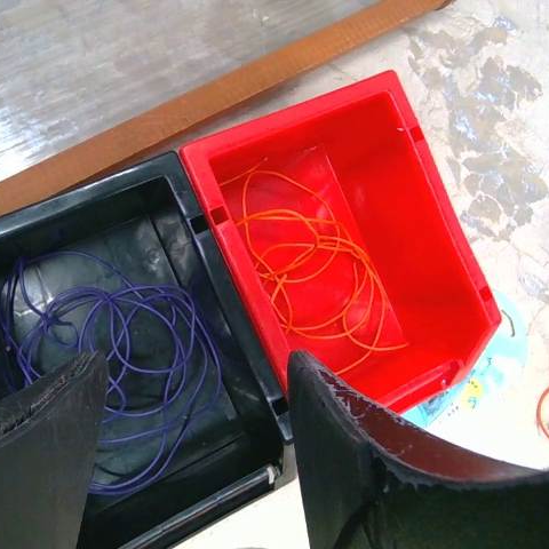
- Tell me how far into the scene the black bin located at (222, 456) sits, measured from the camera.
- About 27.7 cm.
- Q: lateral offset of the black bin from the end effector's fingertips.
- 0.8 cm right.
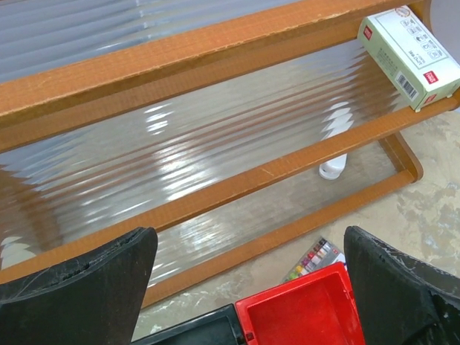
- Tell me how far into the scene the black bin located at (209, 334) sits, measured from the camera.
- About 31.5 cm.
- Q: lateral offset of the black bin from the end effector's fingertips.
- 4.8 cm left.
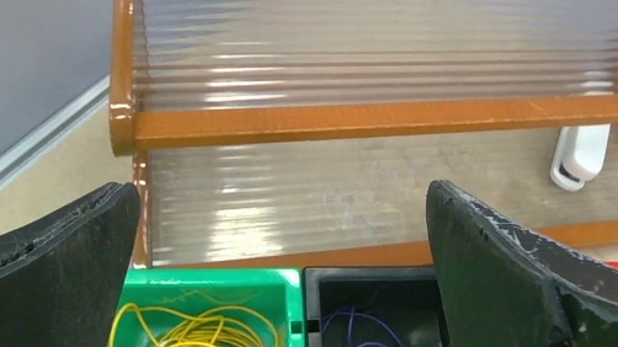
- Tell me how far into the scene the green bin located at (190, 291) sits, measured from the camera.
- About 31.3 cm.
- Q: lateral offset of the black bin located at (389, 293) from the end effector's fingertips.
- 6.1 cm right.
